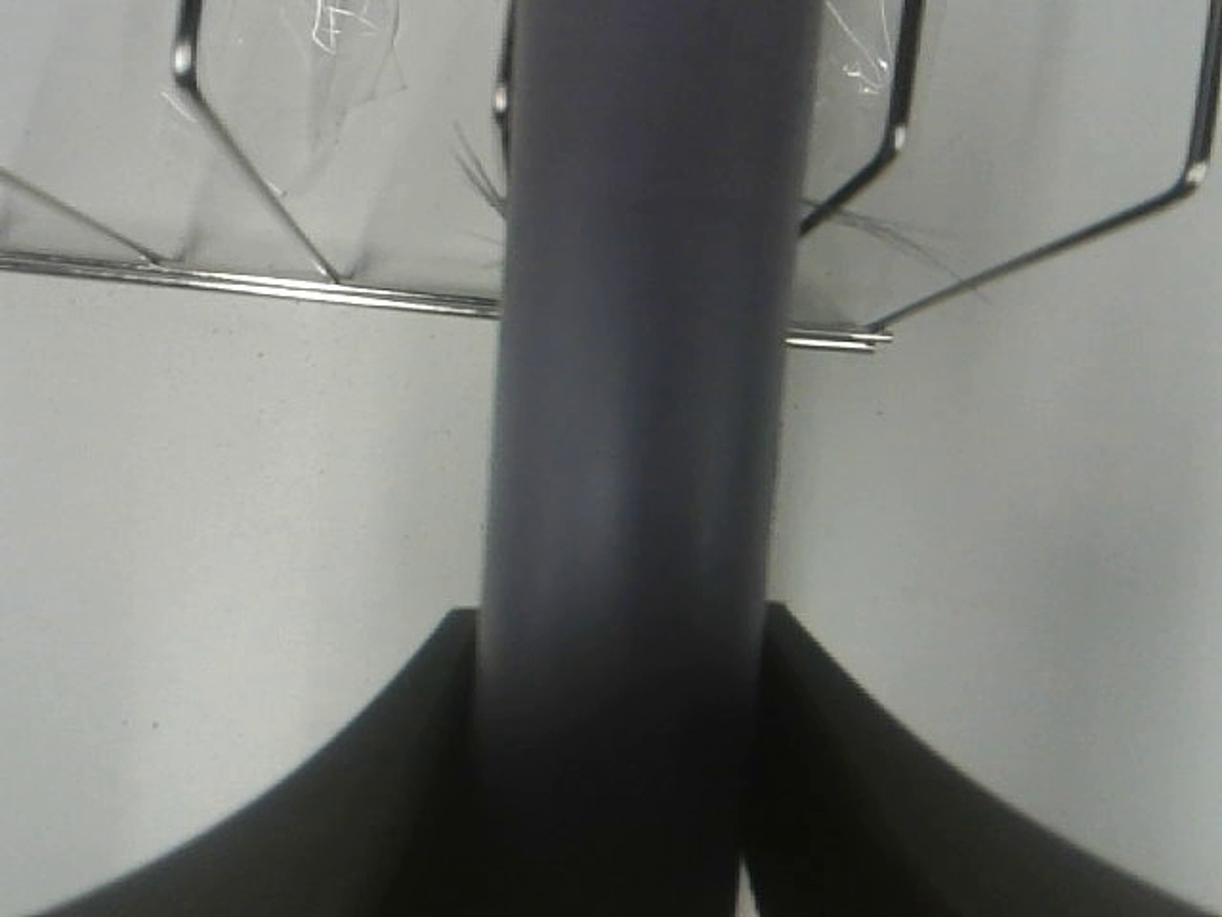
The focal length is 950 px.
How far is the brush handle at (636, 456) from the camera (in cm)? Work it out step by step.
True span ≈ 3.3 cm
Endpoints: (494, 448), (774, 464)
Apparent span = sqrt((774 - 494)^2 + (464 - 448)^2) = 280 px
Distance from the camera = focal length * true span / apparent span = 950 * 3.3 / 280 = 11.2 cm
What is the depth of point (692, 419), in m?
0.10
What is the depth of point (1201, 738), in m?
0.22
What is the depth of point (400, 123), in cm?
20.6
